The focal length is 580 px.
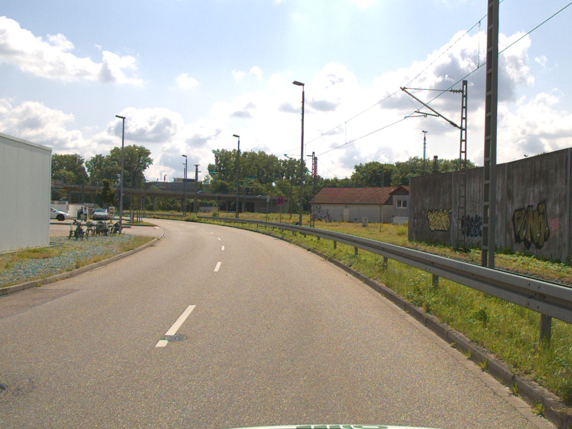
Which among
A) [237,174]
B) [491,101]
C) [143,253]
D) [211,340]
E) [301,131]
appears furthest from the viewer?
[237,174]

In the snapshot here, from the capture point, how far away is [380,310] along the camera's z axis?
29.9ft

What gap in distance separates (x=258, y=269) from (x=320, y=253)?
579 cm

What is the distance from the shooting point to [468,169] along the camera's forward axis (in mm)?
30256

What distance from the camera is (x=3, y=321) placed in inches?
335

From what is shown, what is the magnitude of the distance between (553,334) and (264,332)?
3446mm

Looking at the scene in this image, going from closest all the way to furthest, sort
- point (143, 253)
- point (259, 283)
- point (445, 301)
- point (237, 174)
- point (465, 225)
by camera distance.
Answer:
point (445, 301) → point (259, 283) → point (143, 253) → point (465, 225) → point (237, 174)

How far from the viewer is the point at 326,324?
802cm

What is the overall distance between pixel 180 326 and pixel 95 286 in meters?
5.21

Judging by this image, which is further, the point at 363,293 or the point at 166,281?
the point at 166,281

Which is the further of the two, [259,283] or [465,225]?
[465,225]

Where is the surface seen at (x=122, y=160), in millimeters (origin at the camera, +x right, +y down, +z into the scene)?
(-10582, -3325, 38002)

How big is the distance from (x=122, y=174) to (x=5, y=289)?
27.3 metres

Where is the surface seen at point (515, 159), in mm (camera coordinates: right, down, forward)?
(10233, -2313, 25334)

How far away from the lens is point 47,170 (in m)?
20.3

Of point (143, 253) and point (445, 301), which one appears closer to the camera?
point (445, 301)

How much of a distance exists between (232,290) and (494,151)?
567 centimetres

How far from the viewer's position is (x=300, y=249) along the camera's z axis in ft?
80.9

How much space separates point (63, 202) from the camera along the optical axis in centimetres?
8064

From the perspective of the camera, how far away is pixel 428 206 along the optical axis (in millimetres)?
35273

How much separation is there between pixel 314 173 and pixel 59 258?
142ft

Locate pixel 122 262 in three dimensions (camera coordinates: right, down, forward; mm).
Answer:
(-5209, 1451, 18700)

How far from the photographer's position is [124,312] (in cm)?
903
